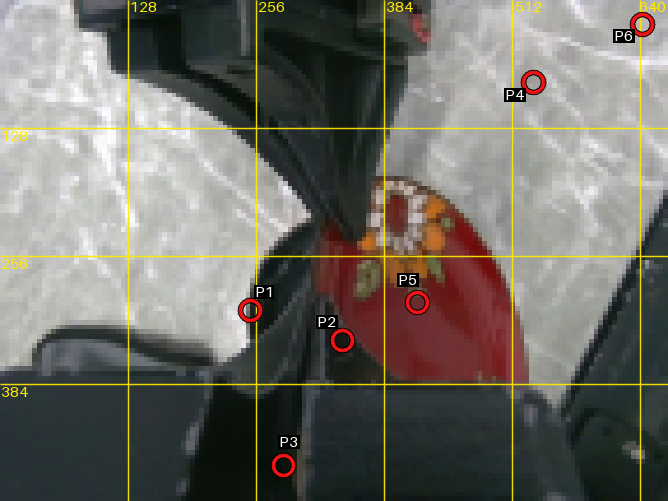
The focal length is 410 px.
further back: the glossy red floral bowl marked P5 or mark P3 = the glossy red floral bowl marked P5
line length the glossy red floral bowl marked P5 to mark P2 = 12.5 cm
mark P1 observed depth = 29.7 cm
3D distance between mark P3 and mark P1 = 23.7 cm
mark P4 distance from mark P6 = 8.9 cm
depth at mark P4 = 31.2 cm
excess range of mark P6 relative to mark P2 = 20.9 cm
